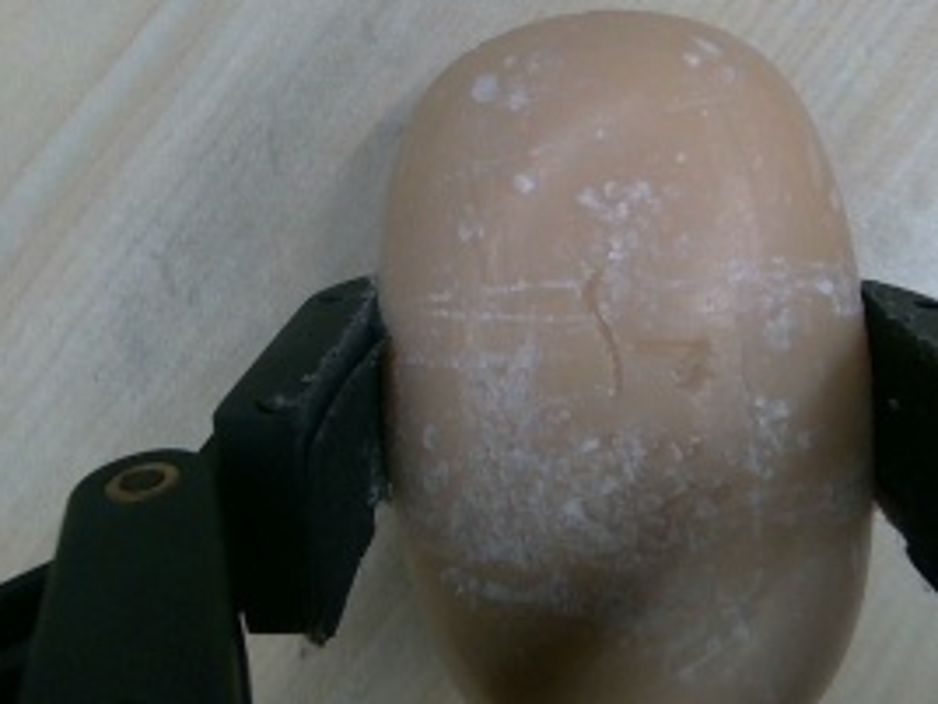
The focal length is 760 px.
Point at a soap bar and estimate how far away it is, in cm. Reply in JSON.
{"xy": [631, 450], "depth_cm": 7.5}
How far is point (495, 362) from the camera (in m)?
0.08
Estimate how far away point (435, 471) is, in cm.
7.9
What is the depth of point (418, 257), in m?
0.08
